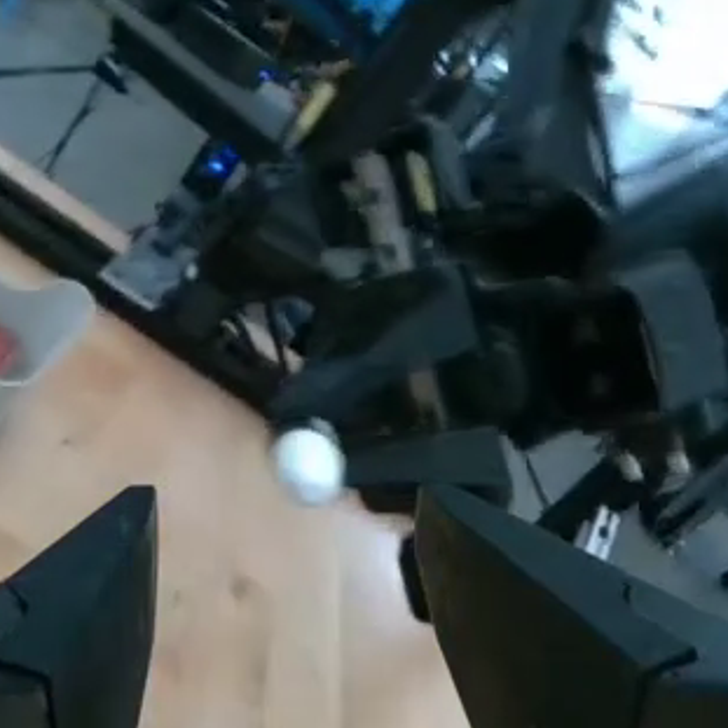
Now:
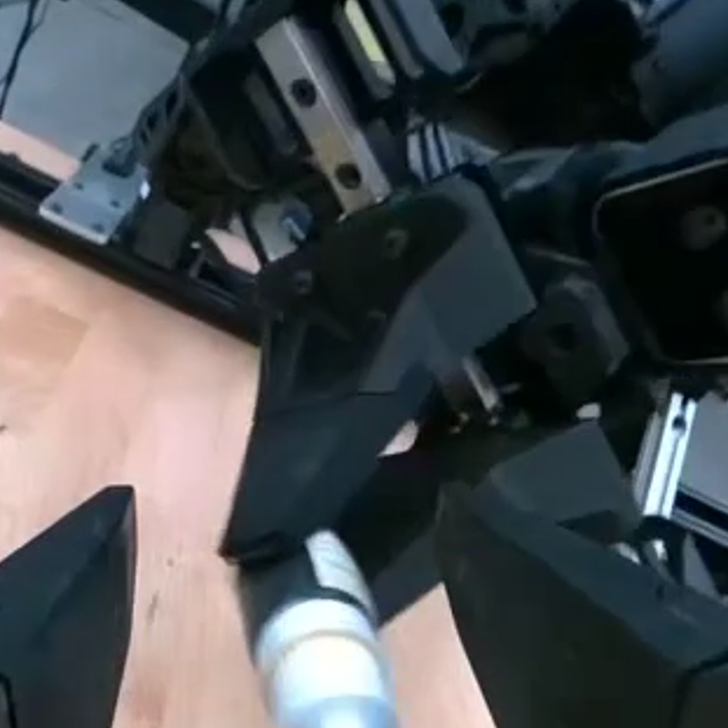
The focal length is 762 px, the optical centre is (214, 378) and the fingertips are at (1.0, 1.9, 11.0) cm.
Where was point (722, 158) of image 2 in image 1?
[602, 294]
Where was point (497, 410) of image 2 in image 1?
[443, 419]
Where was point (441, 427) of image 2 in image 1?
[408, 426]
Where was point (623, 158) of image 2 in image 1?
[555, 287]
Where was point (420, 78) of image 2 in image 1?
[448, 211]
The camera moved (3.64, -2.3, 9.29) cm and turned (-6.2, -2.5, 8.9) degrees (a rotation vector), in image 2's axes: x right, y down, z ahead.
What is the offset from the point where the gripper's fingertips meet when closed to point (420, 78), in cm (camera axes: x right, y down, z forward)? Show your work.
Same point in image 1: (448, 211)
Lens distortion: small
Without the rotation = (448, 211) rotated by (6.2, 2.5, -8.9) degrees = (456, 80)
Parallax in x = 456 - 420 = 36 px
Pixels from centre = 456 - 214 = 242 px
Depth = (focal length * move right - pixels from centre * move ahead) / parallax = (762 * 3.64 - 242 * 9.29) / 36 = (2773.68 - 2248.18) / 36 = 525.5 / 36 = 14.6 cm
Right of the camera = (x - centre x) * depth / focal length = (420 - 214) * 14.6 / 762 = 3.9 cm
Down from the camera = (y - centre y) * depth / focal length = (78 - 378) * 14.6 / 762 = -5.7 cm
From the fingertips = (right, down, depth) - fingertips = (3.9, -5.7, 14.6) - (1.0, 1.9, 11.0) = (2.9, -7.6, 3.6) cm
Would closing now pinch that exact spot? no
